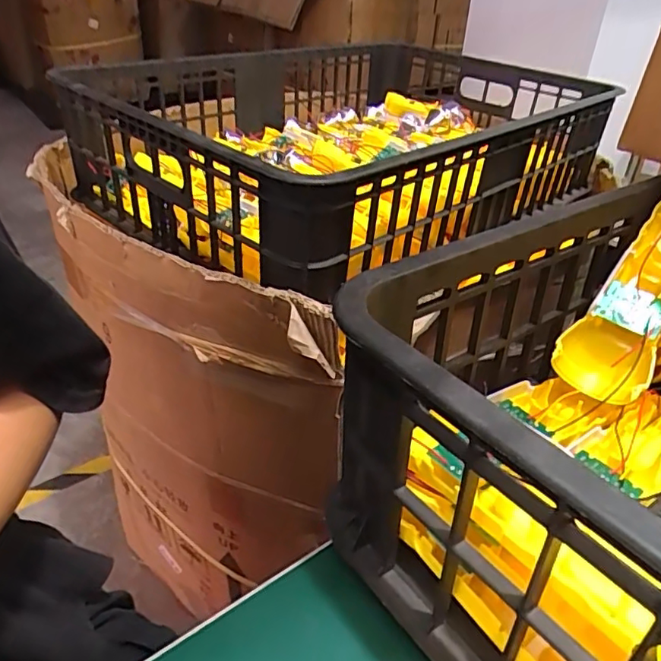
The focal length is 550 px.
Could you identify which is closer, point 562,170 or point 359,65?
point 562,170

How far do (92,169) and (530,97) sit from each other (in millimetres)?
591

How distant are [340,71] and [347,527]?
2.402 feet

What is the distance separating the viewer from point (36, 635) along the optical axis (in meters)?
0.331

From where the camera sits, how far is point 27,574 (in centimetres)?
35.5

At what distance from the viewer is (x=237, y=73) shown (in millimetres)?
705

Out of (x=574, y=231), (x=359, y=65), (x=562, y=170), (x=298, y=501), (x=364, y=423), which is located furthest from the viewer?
(x=359, y=65)

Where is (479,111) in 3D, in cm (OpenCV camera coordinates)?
(21.5, -31.6, 79.9)

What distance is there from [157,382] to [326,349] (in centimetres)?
22.3

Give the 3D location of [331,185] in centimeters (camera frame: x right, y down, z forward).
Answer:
(0.1, -9.7, 36.8)

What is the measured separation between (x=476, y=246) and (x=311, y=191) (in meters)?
0.142

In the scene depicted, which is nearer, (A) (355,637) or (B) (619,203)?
(A) (355,637)

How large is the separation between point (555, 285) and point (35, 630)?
0.376 metres

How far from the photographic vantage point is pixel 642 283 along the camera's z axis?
1.097 feet

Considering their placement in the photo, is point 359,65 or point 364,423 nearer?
point 364,423

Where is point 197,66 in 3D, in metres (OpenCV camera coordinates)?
(-0.162, -0.320, 0.673)

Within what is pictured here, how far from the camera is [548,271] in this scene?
321mm

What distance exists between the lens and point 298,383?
1.483ft

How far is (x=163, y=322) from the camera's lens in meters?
0.479

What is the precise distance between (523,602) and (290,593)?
0.379 feet

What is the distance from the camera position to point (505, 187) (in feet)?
1.923

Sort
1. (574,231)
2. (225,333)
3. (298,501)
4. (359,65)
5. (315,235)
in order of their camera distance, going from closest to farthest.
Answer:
(574,231)
(315,235)
(225,333)
(298,501)
(359,65)

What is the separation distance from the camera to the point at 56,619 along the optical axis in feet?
1.148
